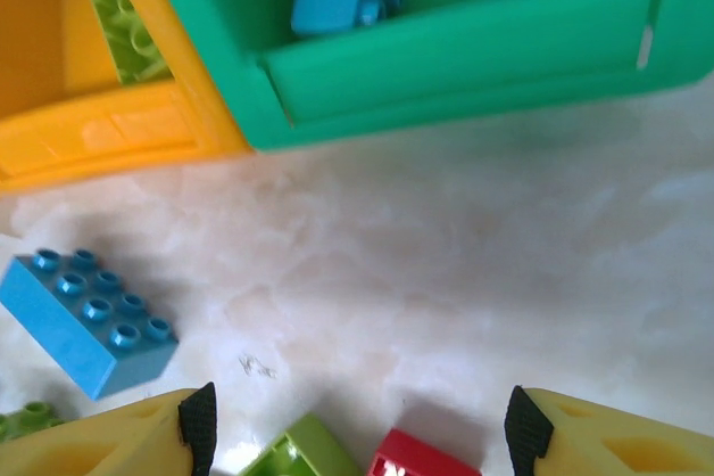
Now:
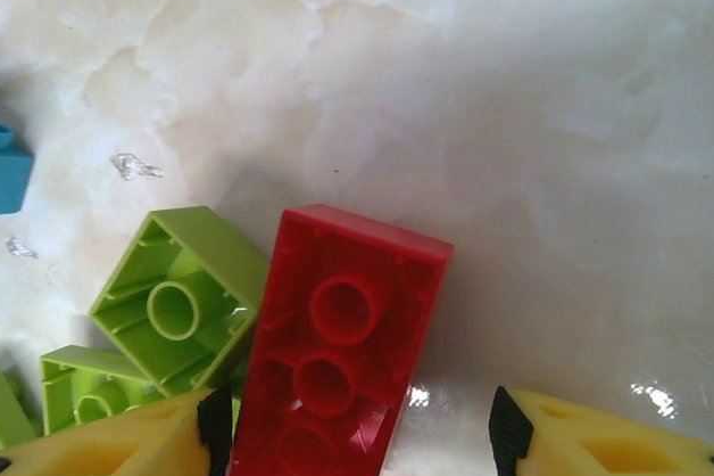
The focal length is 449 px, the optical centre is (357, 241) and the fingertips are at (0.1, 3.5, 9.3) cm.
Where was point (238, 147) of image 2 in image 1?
[335, 370]
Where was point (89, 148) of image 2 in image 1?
[222, 346]
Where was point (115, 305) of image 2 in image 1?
out of view
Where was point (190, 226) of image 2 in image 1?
[306, 437]
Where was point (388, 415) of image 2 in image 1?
out of view
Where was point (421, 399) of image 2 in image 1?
out of view
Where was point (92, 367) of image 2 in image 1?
out of view
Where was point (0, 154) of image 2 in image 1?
[161, 345]
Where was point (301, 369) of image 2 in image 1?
out of view
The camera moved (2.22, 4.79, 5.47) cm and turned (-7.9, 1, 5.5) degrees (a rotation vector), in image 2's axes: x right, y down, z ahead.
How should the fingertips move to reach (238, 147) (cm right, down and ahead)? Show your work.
Same point in image 1: (335, 370)
Lens distortion: small
Corrected for the turn = (335, 370) rotated by (7.9, -1, -5.5) degrees = (337, 307)
Disparity in y = 307 - 147 = 160 px
Pixels from centre = 307 - 241 = 66 px
Depth = (focal length * move down - pixels from centre * move ahead) / disparity = (449 * 4.79 - 66 * 5.47) / 160 = (2150.71 - 361.02) / 160 = 1789.69 / 160 = 11.2 cm
Right of the camera = (x - centre x) * depth / focal length = (238 - 357) * 11.2 / 449 = -3.0 cm
Down from the camera = (y - centre y) * depth / focal length = (147 - 241) * 11.2 / 449 = -2.3 cm
Offset = (right, down, depth) - fingertips = (-3.0, -2.3, 11.2) - (0.1, 3.5, 9.3) = (-3.1, -5.8, 1.9) cm
Between the fingers? no
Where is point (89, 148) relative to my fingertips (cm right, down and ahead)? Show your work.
Same point in image 1: (222, 346)
Lens distortion: small
Corrected for the turn = (222, 346) rotated by (7.9, -1, -5.5) degrees = (224, 295)
Disparity in y = 295 - 148 = 147 px
Pixels from centre = 295 - 241 = 54 px
Depth = (focal length * move down - pixels from centre * move ahead) / disparity = (449 * 4.79 - 54 * 5.47) / 147 = (2150.71 - 295.38) / 147 = 1855.33 / 147 = 12.6 cm
Right of the camera = (x - centre x) * depth / focal length = (89 - 357) * 12.6 / 449 = -7.5 cm
Down from the camera = (y - centre y) * depth / focal length = (148 - 241) * 12.6 / 449 = -2.6 cm
Offset = (right, down, depth) - fingertips = (-7.5, -2.6, 12.6) - (0.1, 3.5, 9.3) = (-7.6, -6.1, 3.3) cm
Between the fingers? no
